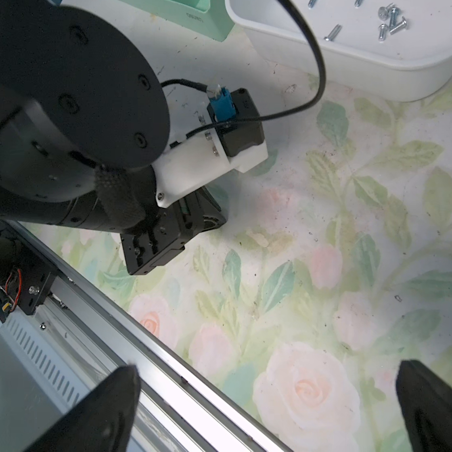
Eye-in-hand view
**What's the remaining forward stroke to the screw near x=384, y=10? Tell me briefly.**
Roughly 28.5 centimetres ahead of the tips.

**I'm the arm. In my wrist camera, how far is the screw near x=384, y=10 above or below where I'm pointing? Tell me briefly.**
Looks like 14.1 centimetres up.

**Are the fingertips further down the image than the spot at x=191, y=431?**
No.

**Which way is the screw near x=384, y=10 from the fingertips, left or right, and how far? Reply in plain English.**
12.9 centimetres to the right to line up with the screw near x=384, y=10.

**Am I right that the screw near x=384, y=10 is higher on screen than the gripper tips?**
Yes.

